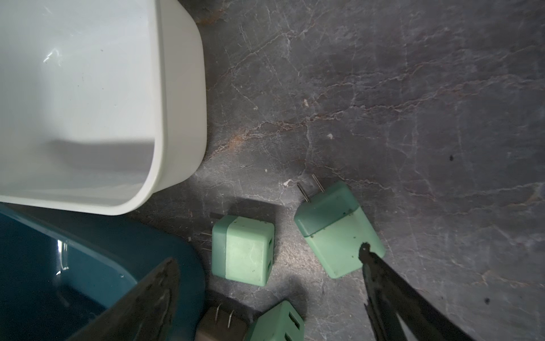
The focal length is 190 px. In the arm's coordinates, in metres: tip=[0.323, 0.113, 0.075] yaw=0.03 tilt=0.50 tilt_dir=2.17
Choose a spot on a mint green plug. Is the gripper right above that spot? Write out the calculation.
Mint green plug: pixel (243, 237)
Spot straight below the gripper: (292, 229)
Error right in the picture ≈ -0.032 m
Error up in the picture ≈ -0.001 m
Picture right, in the arm's axes = (cos(yaw), sin(yaw)) = (cos(0.03), sin(0.03)) = (1.000, 0.030)
Picture up, in the arm's axes = (-sin(yaw), cos(yaw)) = (-0.030, 1.000)
Move = error right × picture right + error up × picture up = -0.032 × (1.000, 0.030) + (-0.001) × (-0.030, 1.000) = (-0.032, -0.002) m
New position = tip + move = (0.323, 0.113) + (-0.032, -0.002) = (0.291, 0.111) m
Length of the move = √((-0.032)² + (-0.002)²) = 0.032 m
Lined up (within 0.02 m)? 0.032 ≥ 0.02, so no
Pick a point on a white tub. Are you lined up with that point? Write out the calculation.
White tub: pixel (103, 91)
Spot straight below the gripper: (292, 229)
Error right in the picture ≈ -0.204 m
Error up in the picture ≈ 0.120 m
Picture right, in the arm's axes = (cos(yaw), sin(yaw)) = (cos(0.03), sin(0.03)) = (1.000, 0.030)
Picture up, in the arm's axes = (-sin(yaw), cos(yaw)) = (-0.030, 1.000)
Move = error right × picture right + error up × picture up = -0.204 × (1.000, 0.030) + 0.120 × (-0.030, 1.000) = (-0.208, 0.114) m
New position = tip + move = (0.323, 0.113) + (-0.208, 0.114) = (0.115, 0.227) m
Length of the move = √((-0.208)² + 0.114²) = 0.237 m
Lined up (within 0.02 m)? 0.237 ≥ 0.02, so no
